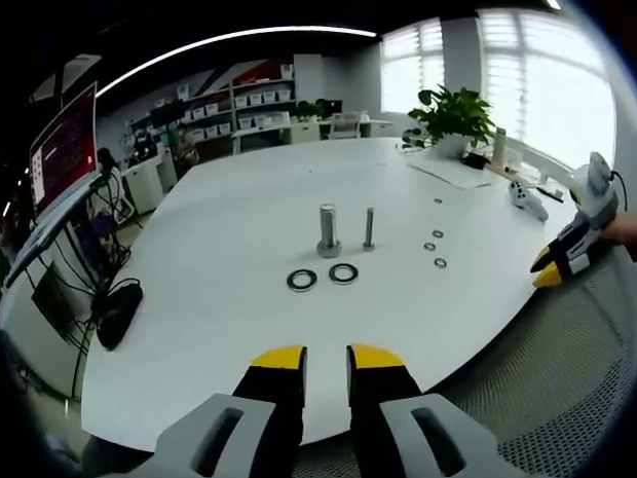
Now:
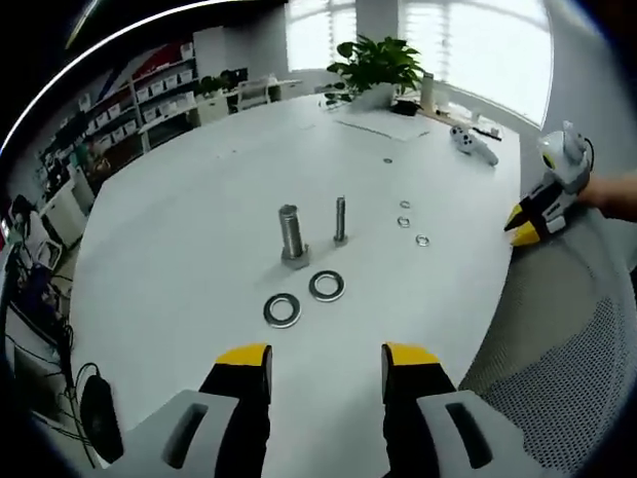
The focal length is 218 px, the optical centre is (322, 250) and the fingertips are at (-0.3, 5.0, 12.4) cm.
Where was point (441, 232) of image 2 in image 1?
[463, 262]
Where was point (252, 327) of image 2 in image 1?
[273, 287]
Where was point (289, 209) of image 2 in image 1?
[327, 206]
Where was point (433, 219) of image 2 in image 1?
[460, 250]
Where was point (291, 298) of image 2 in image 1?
[311, 274]
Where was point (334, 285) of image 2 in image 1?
[349, 274]
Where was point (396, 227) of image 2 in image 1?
[421, 249]
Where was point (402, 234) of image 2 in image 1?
[424, 255]
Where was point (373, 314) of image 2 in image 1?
[371, 303]
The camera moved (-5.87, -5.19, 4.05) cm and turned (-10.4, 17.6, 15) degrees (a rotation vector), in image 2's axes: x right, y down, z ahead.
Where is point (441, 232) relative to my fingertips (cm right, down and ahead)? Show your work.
In image 1: (463, 262)
Lens distortion: too large to triangulate
Depth by eye ≈ 26.6 cm
Right of the camera ≈ 16.3 cm
Down from the camera ≈ -2.4 cm
Offset = (right, down, depth) - fingertips = (16.3, -2.4, 26.6) - (-0.3, 5.0, 12.4) = (16.6, -7.4, 14.2) cm
Is that point where the fingertips would close? no
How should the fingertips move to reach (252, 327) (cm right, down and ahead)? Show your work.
In image 1: (273, 287)
Lens distortion: too large to triangulate
Depth by eye ≈ 19.0 cm
Right of the camera ≈ -6.7 cm
Down from the camera ≈ 7.4 cm
Offset = (right, down, depth) - fingertips = (-6.7, 7.4, 19.0) - (-0.3, 5.0, 12.4) = (-6.4, 2.4, 6.6) cm
Is that point where the fingertips would close? no
